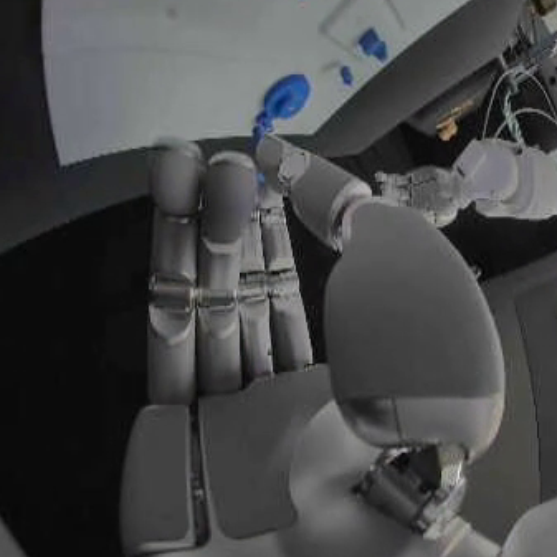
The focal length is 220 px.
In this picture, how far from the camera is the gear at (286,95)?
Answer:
~22.3 centimeters
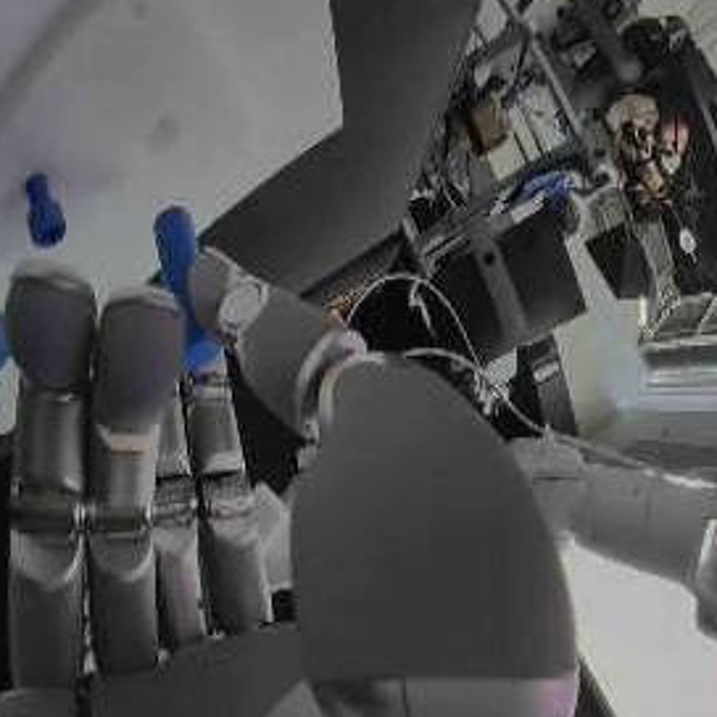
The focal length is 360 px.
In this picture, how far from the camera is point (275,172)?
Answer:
~22.5 centimeters
